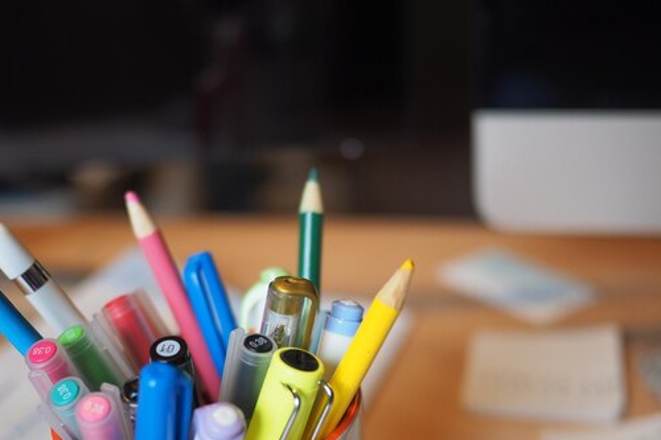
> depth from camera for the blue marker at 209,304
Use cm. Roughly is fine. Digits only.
40
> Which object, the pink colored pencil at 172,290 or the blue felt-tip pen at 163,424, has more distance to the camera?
pink colored pencil
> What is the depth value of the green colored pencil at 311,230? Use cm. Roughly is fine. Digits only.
40
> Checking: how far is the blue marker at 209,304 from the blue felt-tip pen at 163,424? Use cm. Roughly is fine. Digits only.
6
